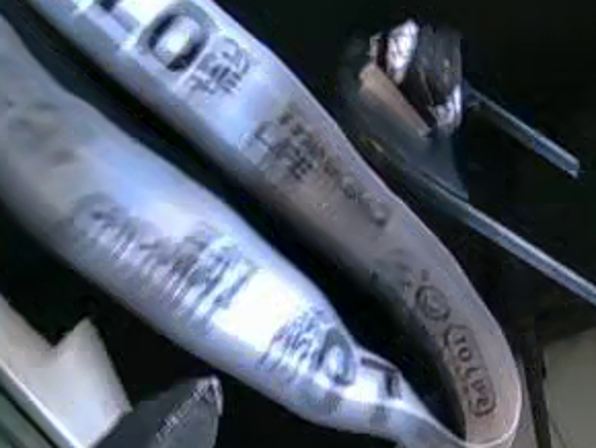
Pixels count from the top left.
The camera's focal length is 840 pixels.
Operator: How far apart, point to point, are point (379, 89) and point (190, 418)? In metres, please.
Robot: 0.871
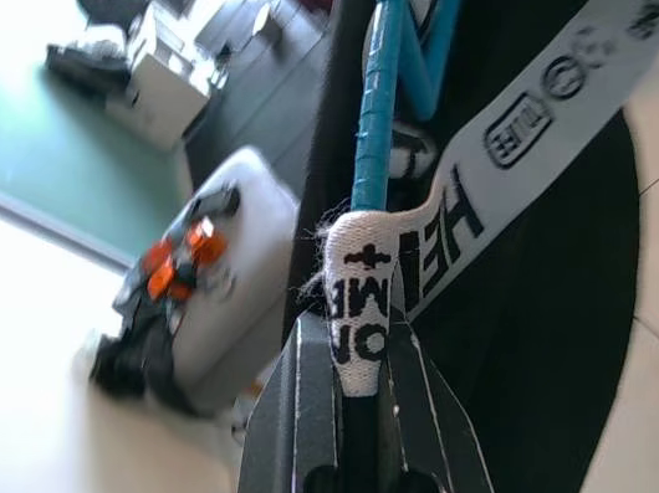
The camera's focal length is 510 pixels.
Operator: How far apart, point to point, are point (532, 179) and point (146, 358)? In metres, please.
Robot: 1.014
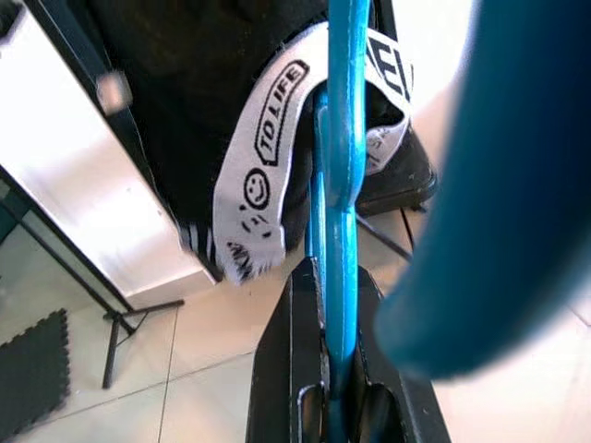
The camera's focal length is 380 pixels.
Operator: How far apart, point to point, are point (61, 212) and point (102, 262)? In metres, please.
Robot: 0.203
